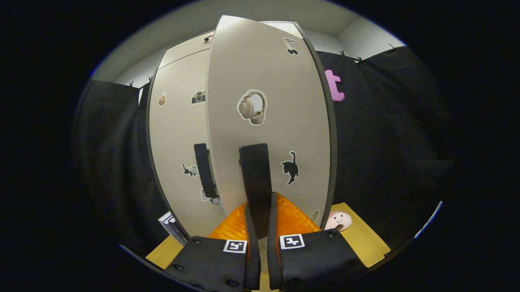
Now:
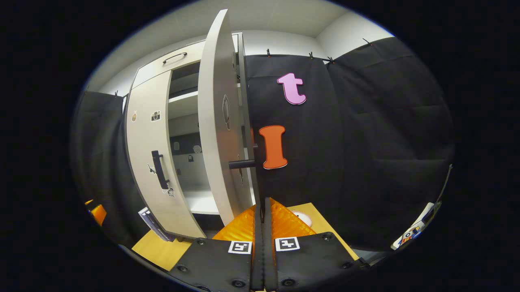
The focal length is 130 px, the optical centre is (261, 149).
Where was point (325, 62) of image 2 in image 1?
[356, 62]
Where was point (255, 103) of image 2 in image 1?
hidden
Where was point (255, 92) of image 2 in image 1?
hidden
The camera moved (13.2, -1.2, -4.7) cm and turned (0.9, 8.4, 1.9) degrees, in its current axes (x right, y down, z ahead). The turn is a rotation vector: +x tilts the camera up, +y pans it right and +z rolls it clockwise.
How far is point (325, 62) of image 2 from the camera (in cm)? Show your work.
In image 1: (356, 62)
Lens distortion: too large to triangulate
Estimated depth ≈ 84.7 cm
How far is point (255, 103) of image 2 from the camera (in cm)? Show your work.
In image 1: hidden, so can't triangulate
Estimated depth ≈ 80.9 cm
